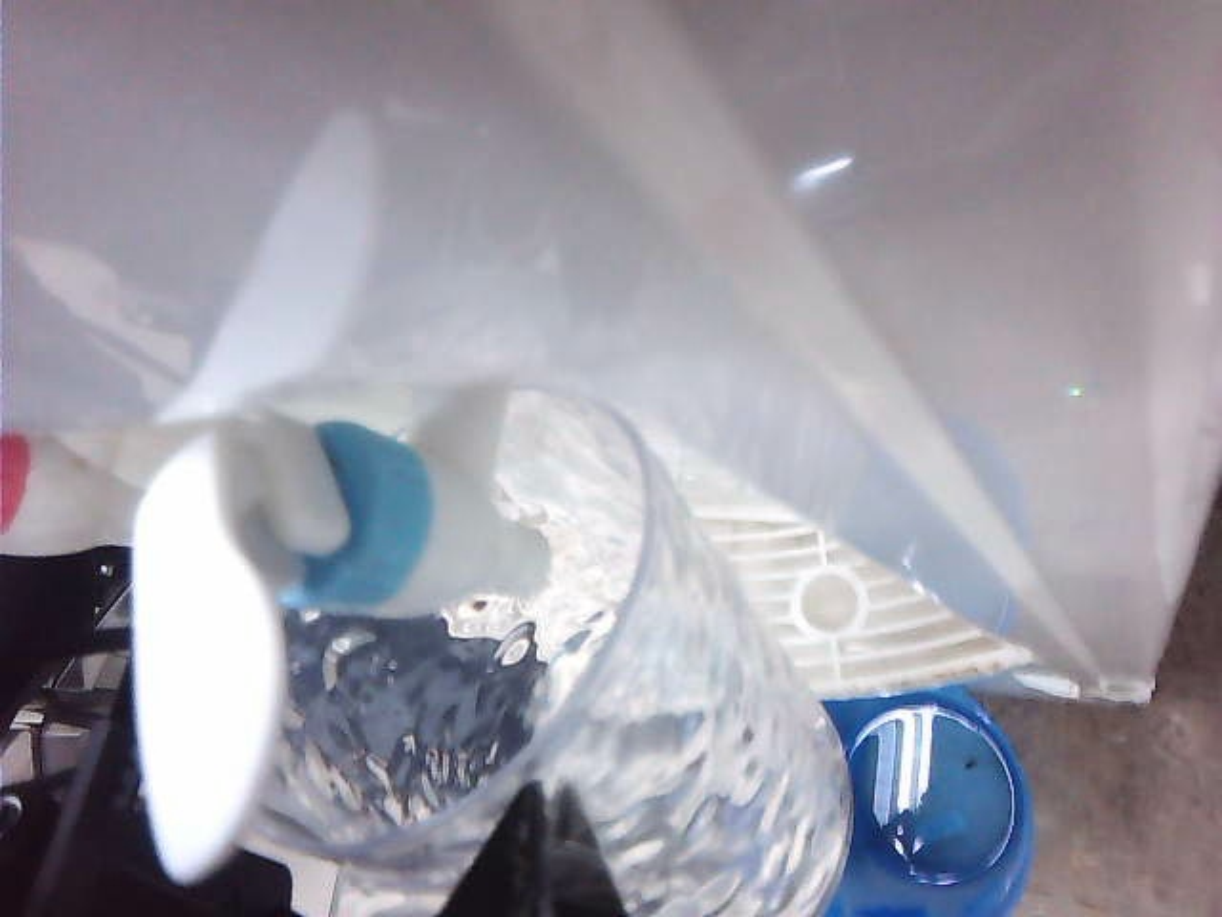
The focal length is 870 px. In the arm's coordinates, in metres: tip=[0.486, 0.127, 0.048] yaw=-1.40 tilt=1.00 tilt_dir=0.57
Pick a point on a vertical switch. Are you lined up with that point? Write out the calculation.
Vertical switch: pixel (201, 669)
Spot straight below the gripper: (747, 787)
Offset right in the image ≈ -0.013 m
Offset up in the image ≈ 0.010 m
Image right, in the arm's axes = (cos(yaw), sin(yaw)) = (cos(-1.40), sin(-1.40)) = (0.170, -0.985)
Image up, in the arm's axes = (-sin(yaw), cos(yaw)) = (0.985, 0.170)
Move = offset right × image right + offset up × image up = -0.013 × (0.170, -0.985) + 0.010 × (0.985, 0.170) = (0.008, 0.015) m
Goal = tip + move = (0.486, 0.127) + (0.008, 0.015) = (0.494, 0.142) m
Length of the move = √(0.008² + 0.015²) = 0.017 m
Lined up (within 0.02 m)? 0.017 < 0.02, so yes
